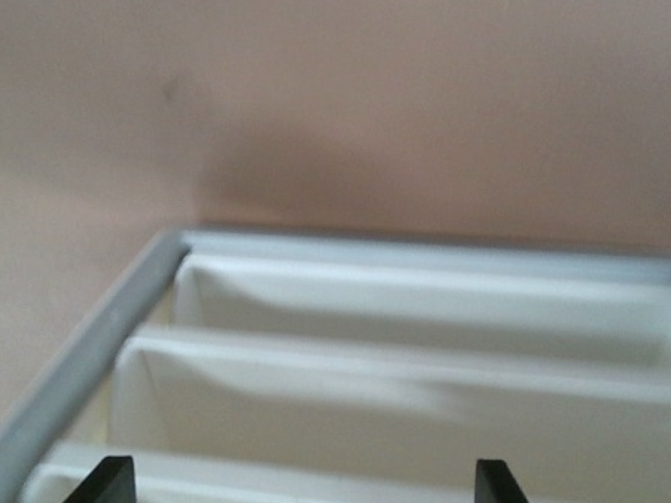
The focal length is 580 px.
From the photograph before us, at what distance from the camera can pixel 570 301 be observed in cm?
28.1

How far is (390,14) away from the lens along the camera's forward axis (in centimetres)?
24.8

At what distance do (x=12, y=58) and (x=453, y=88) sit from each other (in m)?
0.221

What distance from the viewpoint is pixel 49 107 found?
30.7cm

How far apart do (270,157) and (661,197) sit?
18.9cm

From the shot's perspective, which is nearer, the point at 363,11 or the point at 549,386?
the point at 549,386

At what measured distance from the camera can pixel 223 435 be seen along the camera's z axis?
0.904ft

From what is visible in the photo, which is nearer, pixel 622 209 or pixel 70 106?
pixel 622 209

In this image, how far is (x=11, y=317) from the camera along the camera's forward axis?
407 millimetres

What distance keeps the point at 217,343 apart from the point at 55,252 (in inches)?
6.70

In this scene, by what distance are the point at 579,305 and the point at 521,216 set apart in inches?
2.06

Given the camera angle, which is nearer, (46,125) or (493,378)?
(493,378)

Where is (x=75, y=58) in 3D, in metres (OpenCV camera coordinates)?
(-0.129, -0.095, 0.289)

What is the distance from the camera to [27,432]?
0.658 ft

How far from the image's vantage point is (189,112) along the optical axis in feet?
0.959

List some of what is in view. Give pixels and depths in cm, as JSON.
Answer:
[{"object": "stacked cream drawer fronts", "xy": [426, 408], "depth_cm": 24.3}]

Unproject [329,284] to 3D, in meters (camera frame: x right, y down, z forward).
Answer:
(-0.003, 0.018, 0.304)

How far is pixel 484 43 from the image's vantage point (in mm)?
247
